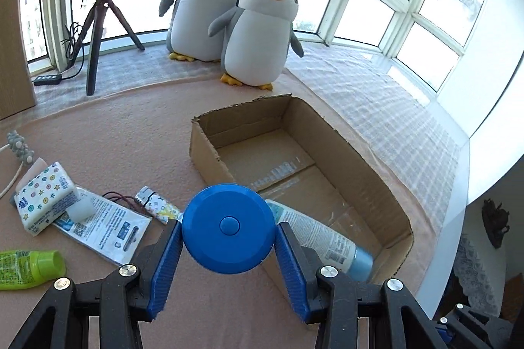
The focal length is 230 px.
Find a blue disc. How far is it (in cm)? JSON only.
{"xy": [228, 229], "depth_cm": 11.3}
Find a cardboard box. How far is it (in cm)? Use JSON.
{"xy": [274, 146], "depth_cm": 33.0}
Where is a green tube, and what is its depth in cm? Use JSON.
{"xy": [41, 267], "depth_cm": 14.8}
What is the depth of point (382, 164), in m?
0.373
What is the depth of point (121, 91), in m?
0.351
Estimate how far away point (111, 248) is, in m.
0.193
